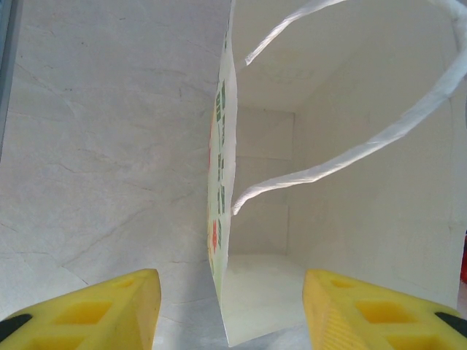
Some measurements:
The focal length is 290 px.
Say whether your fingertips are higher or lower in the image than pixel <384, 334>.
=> higher
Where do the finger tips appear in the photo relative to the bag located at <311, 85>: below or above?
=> below
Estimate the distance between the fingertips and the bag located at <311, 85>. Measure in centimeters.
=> 27.9
